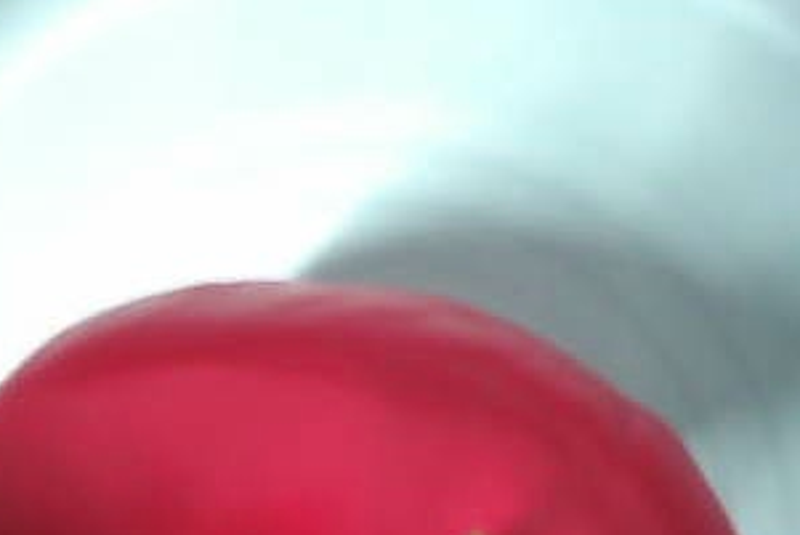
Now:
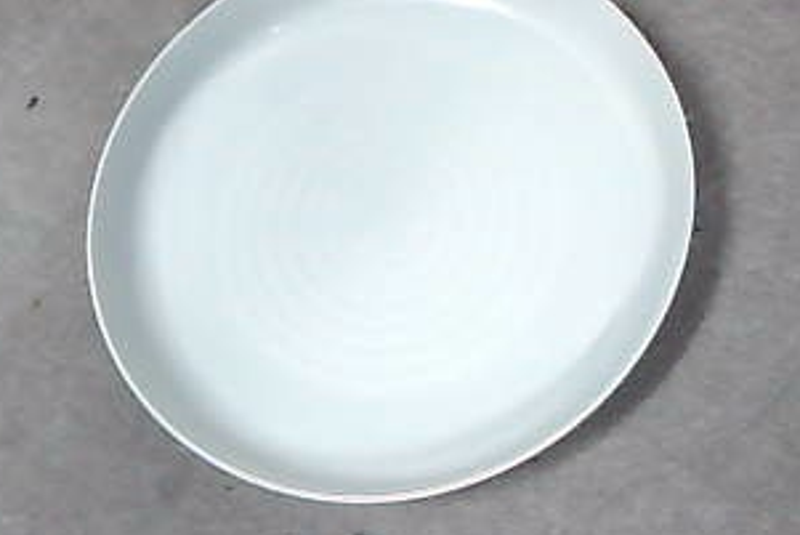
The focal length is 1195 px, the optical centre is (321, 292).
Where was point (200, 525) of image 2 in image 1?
out of view
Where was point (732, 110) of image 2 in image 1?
out of view
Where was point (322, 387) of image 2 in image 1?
out of view
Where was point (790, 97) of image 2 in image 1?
out of view
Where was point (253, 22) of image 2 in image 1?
out of view
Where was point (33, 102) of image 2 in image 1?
out of view
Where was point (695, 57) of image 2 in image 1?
out of view
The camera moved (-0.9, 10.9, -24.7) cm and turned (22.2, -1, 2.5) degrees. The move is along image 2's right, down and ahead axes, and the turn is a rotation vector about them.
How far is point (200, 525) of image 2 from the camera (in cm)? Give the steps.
Match in image 1: out of view, so can't triangulate
Estimated depth ≈ 35.8 cm
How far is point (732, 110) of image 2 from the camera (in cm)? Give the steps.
Match in image 1: out of view, so can't triangulate
Estimated depth ≈ 36.0 cm
